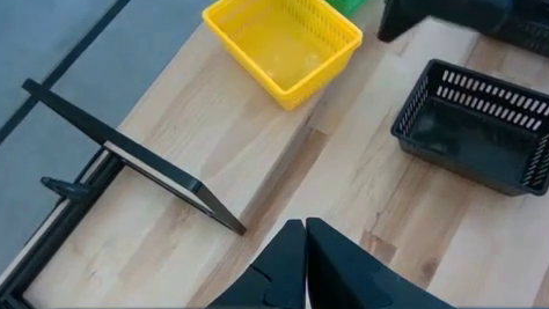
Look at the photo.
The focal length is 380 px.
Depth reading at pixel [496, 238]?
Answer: 39.4 cm
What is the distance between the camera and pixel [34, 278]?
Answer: 46.5 cm
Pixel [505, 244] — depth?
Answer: 39.0 cm
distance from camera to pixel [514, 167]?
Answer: 42.1 cm
